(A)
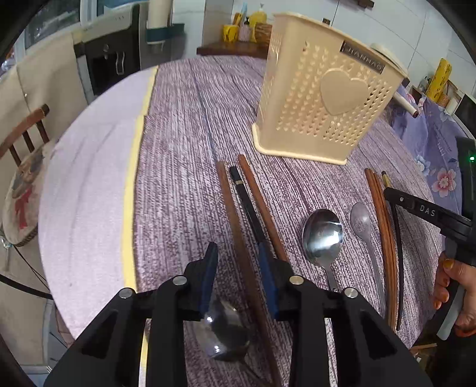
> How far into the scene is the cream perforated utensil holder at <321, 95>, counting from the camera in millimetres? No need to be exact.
135 millimeters
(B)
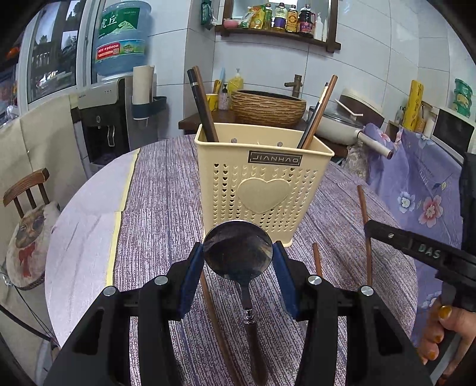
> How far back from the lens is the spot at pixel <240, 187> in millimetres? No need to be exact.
183 millimeters
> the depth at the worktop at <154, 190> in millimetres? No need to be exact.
337 millimeters
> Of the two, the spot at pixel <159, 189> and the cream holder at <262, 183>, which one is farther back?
The spot at pixel <159, 189>
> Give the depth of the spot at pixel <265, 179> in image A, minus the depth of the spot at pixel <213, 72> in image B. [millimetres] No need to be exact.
-790 millimeters
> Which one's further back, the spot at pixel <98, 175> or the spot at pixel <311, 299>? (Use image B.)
The spot at pixel <98, 175>
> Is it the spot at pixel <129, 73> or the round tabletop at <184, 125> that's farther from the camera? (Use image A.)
The spot at pixel <129, 73>
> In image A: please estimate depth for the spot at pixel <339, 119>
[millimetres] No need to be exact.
159 millimeters
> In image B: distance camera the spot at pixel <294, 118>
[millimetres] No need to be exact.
761 millimeters
